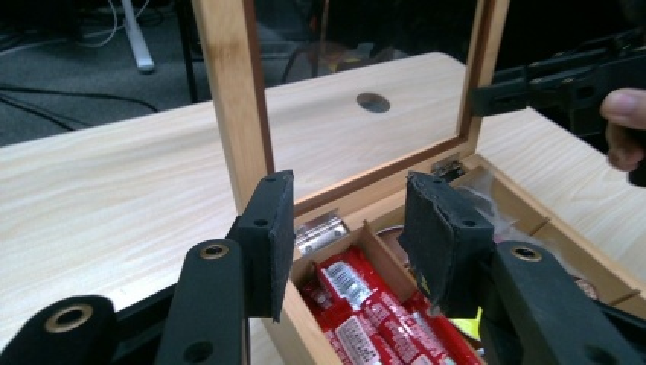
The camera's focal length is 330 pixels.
whether pixel 640,238 is farther from the viewer than the red packets at 366,312
Reply YES or NO.
Answer:
YES
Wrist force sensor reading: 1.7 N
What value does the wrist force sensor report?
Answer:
1.7 N.
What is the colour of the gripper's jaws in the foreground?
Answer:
Black.
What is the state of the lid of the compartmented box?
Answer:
The lid is open.
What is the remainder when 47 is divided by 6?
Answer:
The remainder is 5.
Please estimate how far the red packets at 366,312 lies from pixel 640,238. Answer in a sentence.
Answer:
Between the red packets at 366,312 and pixel 640,238, the distance is 37.1 cm.
how far is pixel 140,219 from pixel 370,300 in real life
Tell me briefly.
Answer:
From pixel 370,300 to pixel 140,219 it is 21.1 cm.
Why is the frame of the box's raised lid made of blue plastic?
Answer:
It is not; the frame appears wooden.
